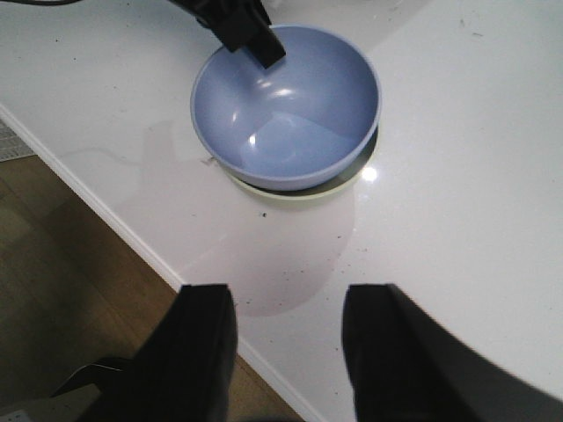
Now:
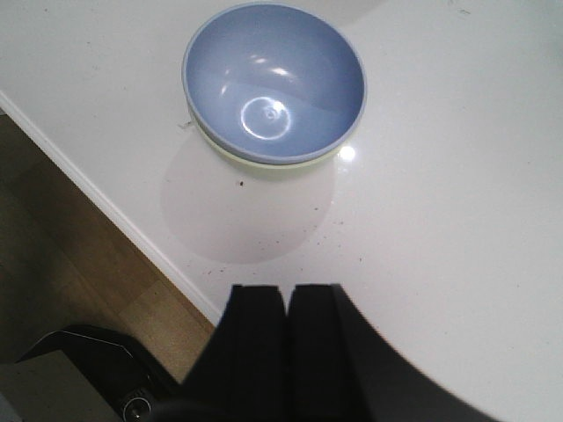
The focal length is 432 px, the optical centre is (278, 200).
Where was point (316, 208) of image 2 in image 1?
[338, 236]
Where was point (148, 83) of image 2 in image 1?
[171, 122]
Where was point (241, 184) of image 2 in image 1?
[264, 215]
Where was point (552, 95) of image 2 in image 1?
out of view
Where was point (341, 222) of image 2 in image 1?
[365, 249]
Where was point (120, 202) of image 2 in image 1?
[148, 238]
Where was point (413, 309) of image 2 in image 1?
hidden
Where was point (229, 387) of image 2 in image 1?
on the gripper
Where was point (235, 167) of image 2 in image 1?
[257, 199]
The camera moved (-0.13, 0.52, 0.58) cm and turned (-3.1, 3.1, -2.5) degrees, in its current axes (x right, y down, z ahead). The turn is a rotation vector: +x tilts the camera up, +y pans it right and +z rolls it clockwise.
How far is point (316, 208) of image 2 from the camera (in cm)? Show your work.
Match in image 1: (338, 236)
Lens distortion: small
With the camera's turn undone = (338, 236) rotated by (3.1, -3.1, 2.5) degrees = (313, 214)
Disparity in y = 214 - 208 = 6 px, too small to triangulate
Depth by eye: about 35.4 cm
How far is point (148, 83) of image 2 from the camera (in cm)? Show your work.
Match in image 1: (171, 122)
Lens distortion: small
With the camera's turn undone = (171, 122) rotated by (3.1, -3.1, 2.5) degrees = (149, 91)
Disparity in y = 91 - 83 = 8 px, too small to triangulate
Depth by eye: about 39.5 cm
